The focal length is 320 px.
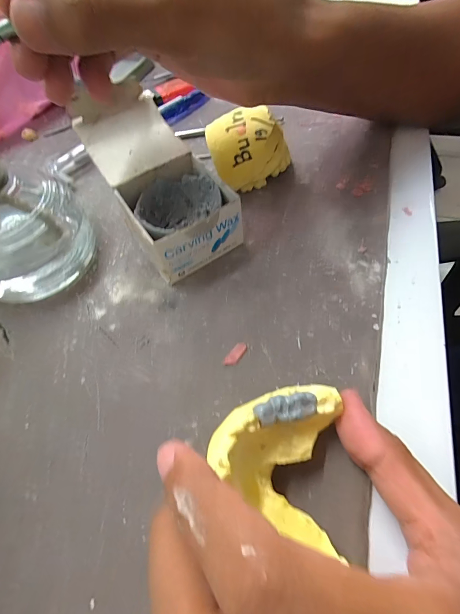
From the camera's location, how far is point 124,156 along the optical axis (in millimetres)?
193

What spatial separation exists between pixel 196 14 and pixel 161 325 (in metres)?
0.13

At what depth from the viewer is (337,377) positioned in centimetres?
15.2

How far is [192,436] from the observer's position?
0.14 meters

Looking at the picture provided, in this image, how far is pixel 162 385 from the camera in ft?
0.52

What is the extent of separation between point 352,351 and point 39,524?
154 millimetres

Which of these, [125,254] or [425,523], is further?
[125,254]

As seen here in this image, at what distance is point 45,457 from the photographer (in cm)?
14.3

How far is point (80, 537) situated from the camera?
12.5 centimetres

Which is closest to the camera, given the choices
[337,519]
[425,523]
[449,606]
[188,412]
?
[449,606]

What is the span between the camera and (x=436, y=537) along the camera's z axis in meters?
0.10

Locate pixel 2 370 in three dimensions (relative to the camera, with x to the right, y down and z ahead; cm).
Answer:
(-11.8, 3.3, 16.7)

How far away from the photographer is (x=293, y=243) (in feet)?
0.65

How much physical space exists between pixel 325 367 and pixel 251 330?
0.134ft

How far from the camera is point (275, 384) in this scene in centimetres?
15.3

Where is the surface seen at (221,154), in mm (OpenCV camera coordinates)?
(-6, -99, 208)

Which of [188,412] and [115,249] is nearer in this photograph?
[188,412]

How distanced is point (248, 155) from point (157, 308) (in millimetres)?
114

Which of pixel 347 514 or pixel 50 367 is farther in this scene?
pixel 50 367

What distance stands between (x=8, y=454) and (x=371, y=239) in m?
0.22

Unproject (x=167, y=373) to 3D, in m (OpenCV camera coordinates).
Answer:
(-0.031, 0.033, 0.160)

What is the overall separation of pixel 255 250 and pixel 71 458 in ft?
0.47

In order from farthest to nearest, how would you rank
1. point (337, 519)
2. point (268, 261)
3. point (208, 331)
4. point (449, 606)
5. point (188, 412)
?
point (268, 261), point (208, 331), point (188, 412), point (337, 519), point (449, 606)
